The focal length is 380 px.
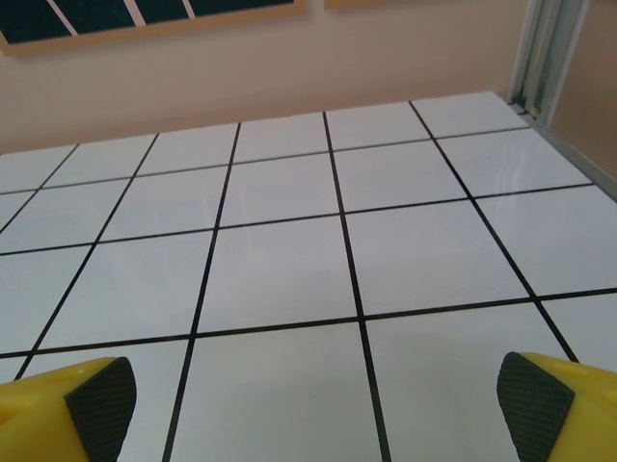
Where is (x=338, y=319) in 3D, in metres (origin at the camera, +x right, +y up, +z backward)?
(0.018, -0.050, -0.225)

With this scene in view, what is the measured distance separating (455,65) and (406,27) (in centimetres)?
7.6

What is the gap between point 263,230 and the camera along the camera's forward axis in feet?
0.967

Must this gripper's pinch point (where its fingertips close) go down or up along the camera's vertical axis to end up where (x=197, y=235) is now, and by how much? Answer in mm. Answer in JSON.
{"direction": "up", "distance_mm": 34}

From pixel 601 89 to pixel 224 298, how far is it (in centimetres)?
39.2

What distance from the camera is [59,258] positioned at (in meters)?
0.296

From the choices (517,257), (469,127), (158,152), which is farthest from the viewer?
(158,152)

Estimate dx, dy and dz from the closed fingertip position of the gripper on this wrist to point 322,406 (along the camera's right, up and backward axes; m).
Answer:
(0.005, -0.050, -0.094)

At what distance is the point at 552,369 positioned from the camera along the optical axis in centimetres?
7.8

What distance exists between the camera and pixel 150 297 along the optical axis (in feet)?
0.833

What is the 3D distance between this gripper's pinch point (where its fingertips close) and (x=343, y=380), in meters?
0.111

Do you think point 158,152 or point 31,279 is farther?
point 158,152

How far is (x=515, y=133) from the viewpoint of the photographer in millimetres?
365

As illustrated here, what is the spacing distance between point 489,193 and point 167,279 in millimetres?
251

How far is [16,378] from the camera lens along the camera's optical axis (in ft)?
0.713

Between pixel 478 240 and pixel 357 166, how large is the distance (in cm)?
13.3

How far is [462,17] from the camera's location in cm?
41.1

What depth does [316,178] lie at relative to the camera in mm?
341

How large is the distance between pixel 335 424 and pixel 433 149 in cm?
26.9

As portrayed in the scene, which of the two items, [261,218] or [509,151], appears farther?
[509,151]

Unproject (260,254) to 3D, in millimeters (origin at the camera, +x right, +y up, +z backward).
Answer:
(-34, -14, -274)

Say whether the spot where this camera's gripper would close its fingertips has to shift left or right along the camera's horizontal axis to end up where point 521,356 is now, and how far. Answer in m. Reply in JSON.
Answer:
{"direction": "right", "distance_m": 0.045}

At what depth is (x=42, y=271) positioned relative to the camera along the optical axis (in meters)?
0.286

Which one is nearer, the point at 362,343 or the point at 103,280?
the point at 362,343

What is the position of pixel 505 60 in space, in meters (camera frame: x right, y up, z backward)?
(0.231, 0.205, -0.441)

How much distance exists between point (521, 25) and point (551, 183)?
23.1 cm

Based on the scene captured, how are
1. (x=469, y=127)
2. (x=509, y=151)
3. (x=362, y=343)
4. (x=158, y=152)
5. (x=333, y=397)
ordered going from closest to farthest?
(x=333, y=397), (x=362, y=343), (x=509, y=151), (x=469, y=127), (x=158, y=152)
